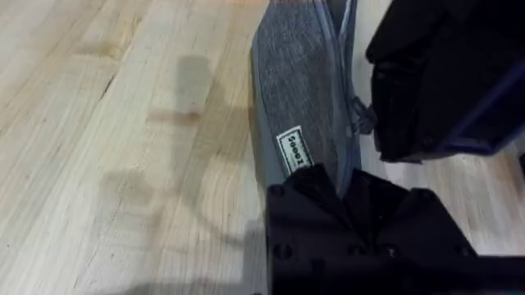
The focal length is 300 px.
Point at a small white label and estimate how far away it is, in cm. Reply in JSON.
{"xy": [292, 144], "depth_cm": 21.9}
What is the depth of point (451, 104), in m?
0.12
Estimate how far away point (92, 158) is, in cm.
24.1
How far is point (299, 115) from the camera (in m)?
0.22
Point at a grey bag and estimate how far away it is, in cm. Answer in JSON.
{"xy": [314, 117], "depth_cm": 21.1}
